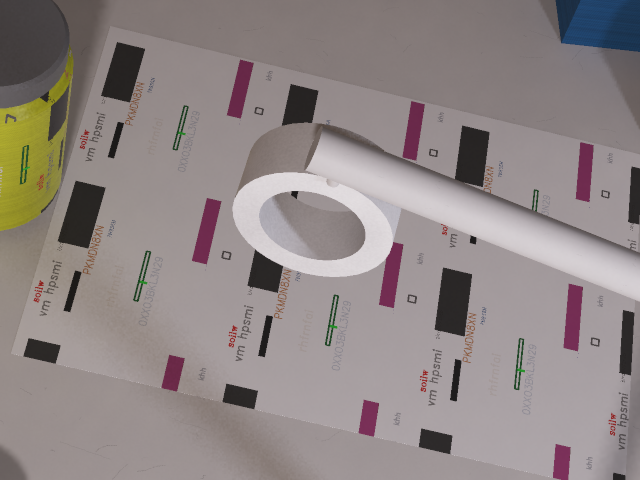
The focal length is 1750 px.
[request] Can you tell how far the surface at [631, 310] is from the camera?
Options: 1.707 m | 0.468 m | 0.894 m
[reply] 0.894 m
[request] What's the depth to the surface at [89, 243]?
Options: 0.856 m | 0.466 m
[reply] 0.856 m
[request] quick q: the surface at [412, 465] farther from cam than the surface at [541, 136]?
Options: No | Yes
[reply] No
